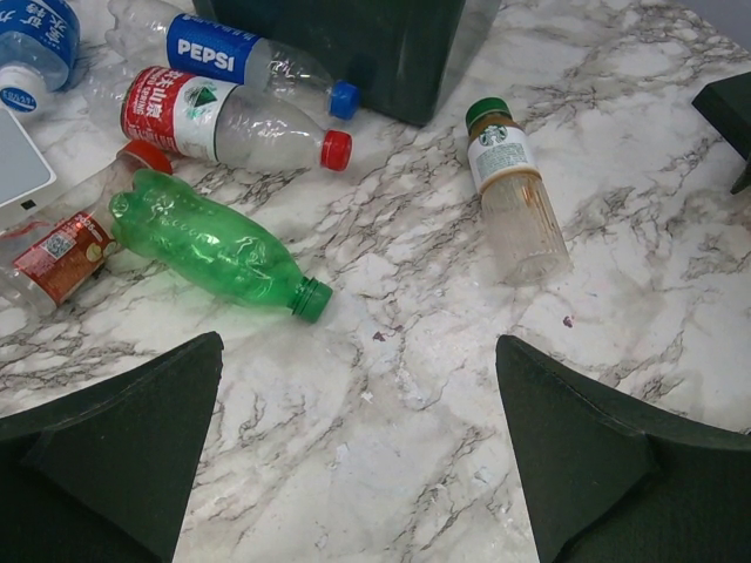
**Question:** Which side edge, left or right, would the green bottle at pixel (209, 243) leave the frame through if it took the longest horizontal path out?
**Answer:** right

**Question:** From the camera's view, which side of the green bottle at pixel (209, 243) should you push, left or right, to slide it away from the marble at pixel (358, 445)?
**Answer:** right

